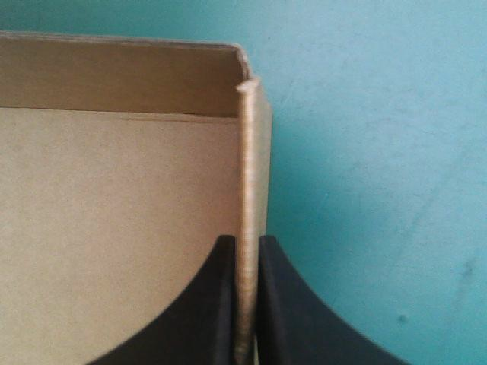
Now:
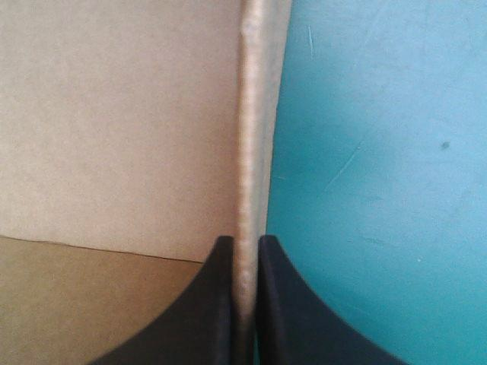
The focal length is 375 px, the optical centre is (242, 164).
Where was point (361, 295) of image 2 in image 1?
out of view
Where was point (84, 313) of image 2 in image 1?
out of view
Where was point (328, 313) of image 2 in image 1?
on the gripper
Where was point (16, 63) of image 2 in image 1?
out of view
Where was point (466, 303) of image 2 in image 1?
out of view
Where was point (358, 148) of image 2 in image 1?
hidden
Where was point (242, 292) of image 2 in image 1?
moved
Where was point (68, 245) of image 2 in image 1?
out of view
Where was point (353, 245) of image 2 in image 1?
out of view
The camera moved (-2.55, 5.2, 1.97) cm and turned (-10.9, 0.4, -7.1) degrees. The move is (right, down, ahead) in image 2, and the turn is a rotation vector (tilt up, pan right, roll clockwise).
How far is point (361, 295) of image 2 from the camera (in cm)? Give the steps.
Match in image 1: out of view, so can't triangulate
Depth ≈ 18.8 cm
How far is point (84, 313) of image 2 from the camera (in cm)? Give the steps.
Match in image 1: out of view, so can't triangulate
Depth ≈ 16.7 cm
